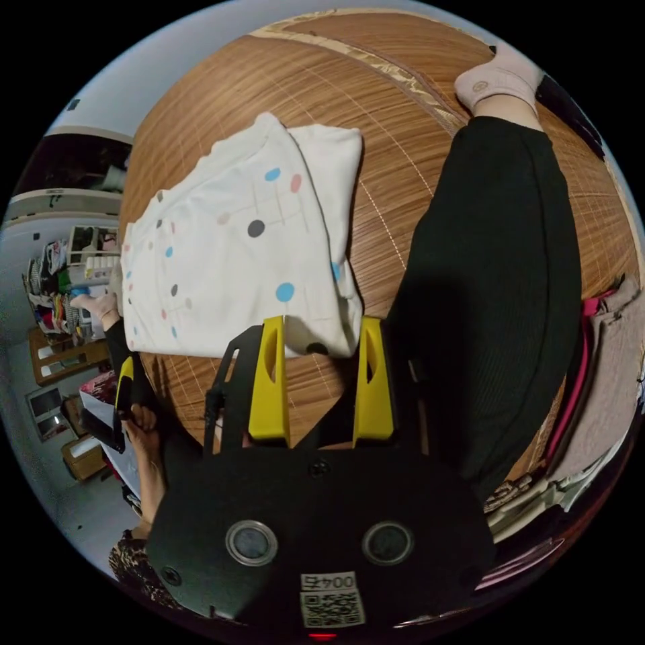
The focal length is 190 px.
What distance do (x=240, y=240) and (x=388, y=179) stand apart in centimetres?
20.0

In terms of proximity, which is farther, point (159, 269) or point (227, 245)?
point (159, 269)

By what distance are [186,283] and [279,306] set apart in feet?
0.599

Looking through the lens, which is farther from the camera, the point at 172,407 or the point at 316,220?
the point at 172,407

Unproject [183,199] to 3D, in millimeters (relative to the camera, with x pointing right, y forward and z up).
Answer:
(-257, 235, 231)

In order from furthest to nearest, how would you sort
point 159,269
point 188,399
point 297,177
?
point 188,399 > point 159,269 > point 297,177

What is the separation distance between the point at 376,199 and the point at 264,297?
18.0cm

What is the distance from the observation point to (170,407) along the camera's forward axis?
42.1cm

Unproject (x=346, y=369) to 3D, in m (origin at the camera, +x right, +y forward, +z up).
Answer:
(0.029, 0.247, -0.056)

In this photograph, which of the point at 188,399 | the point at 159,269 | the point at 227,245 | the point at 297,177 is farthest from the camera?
the point at 188,399

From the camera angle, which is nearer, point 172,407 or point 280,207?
point 280,207

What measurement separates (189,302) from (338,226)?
0.828 feet

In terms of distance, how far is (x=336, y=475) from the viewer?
0.044 m

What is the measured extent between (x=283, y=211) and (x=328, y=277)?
100mm

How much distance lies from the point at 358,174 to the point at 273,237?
0.132 metres

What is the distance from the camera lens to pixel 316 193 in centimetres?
18.4

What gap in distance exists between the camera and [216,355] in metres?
0.260

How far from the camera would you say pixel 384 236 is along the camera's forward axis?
199 millimetres

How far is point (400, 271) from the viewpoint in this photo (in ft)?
0.669

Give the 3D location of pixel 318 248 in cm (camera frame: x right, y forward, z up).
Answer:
(-0.7, 19.4, 8.5)

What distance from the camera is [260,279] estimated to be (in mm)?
217

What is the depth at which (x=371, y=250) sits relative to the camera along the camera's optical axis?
8.15 inches

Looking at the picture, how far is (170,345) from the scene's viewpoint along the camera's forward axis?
0.293 m
